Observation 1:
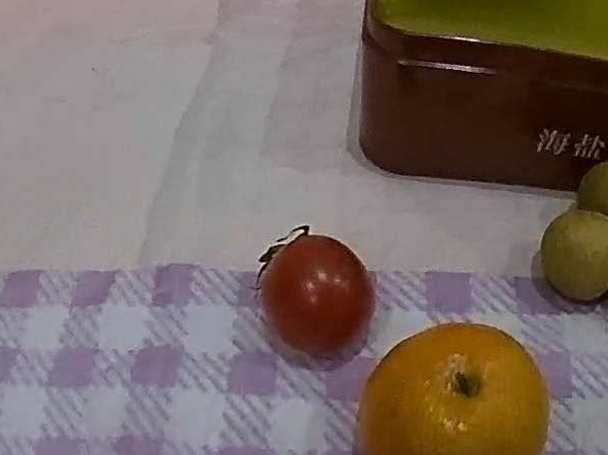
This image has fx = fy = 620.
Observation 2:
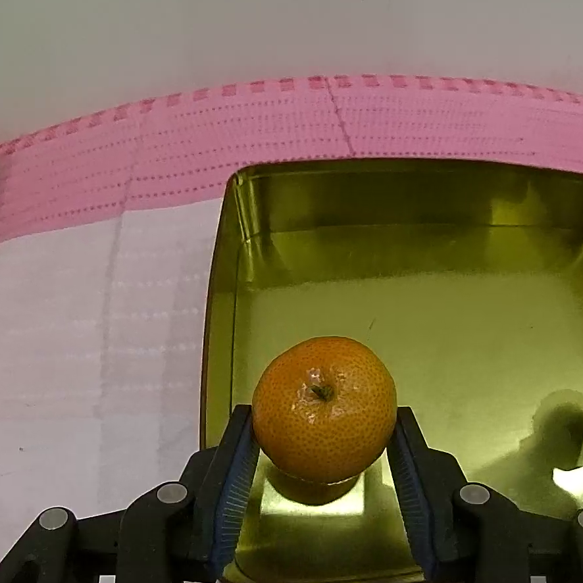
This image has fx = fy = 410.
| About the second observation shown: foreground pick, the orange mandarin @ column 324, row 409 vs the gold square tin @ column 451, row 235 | The orange mandarin. |
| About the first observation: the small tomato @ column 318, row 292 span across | 31 millimetres. |
